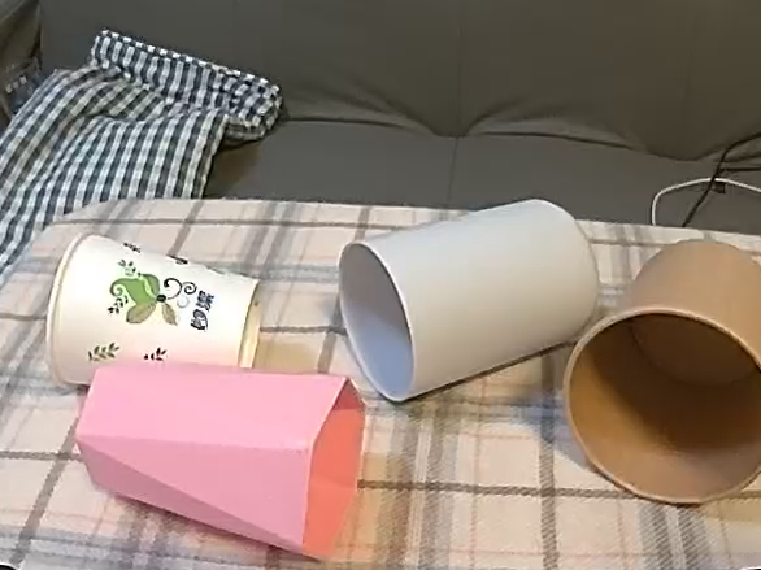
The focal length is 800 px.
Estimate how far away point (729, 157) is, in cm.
93.3
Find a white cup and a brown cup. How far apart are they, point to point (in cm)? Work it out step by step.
White cup: pixel (121, 301), depth ≈ 30.9 cm
Brown cup: pixel (669, 383), depth ≈ 35.5 cm
Gap in the image plane ≈ 24.1 cm
Depth gap = 35.5 - 30.9 = 4.6 cm
Straight-line distance = sqrt(gap in the image plane^2 + depth gap^2) = sqrt(24.1^2 + 4.6^2) = 24.5 cm
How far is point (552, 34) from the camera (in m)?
0.908
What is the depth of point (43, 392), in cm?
34.7
